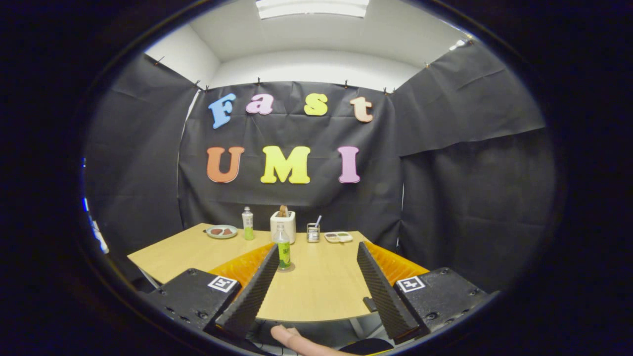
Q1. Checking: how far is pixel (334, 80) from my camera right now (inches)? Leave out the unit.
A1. 48.0

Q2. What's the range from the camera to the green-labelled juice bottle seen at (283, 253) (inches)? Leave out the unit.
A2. 20.2

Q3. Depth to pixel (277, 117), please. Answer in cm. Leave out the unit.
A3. 111.5

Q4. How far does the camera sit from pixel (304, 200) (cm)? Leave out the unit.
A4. 110.8

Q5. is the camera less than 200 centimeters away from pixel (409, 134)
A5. Yep.

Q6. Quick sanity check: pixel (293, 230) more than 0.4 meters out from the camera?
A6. Yep.

